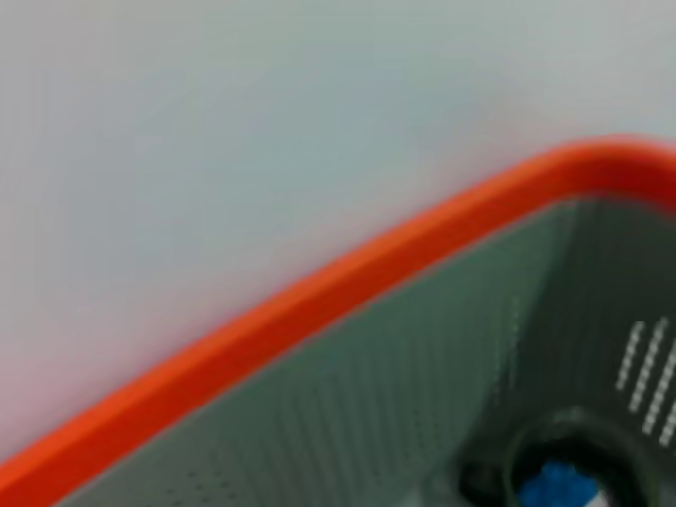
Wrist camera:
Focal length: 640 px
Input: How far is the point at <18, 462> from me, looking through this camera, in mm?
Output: About 219mm
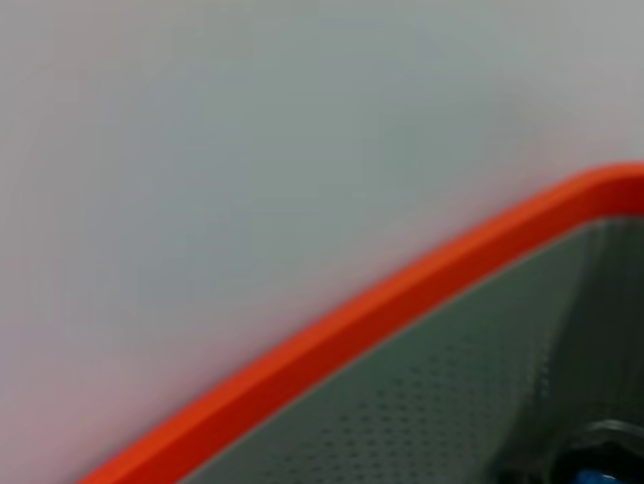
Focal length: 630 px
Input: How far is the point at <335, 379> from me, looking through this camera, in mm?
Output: About 261mm
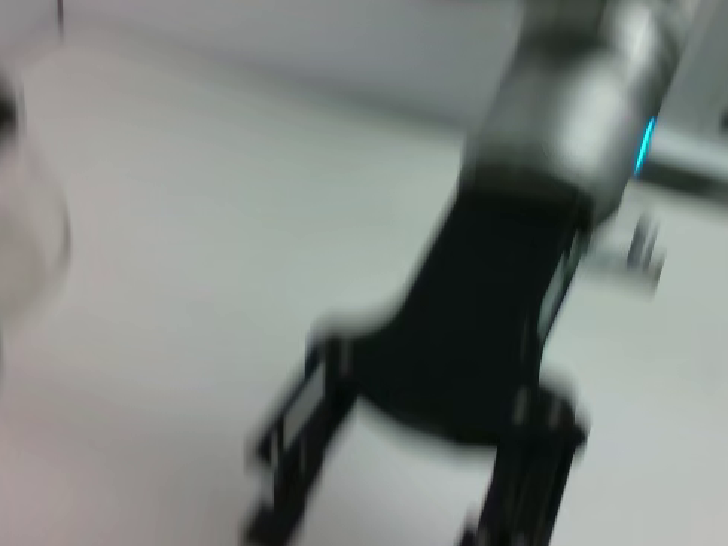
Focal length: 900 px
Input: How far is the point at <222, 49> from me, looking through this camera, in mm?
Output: About 732mm
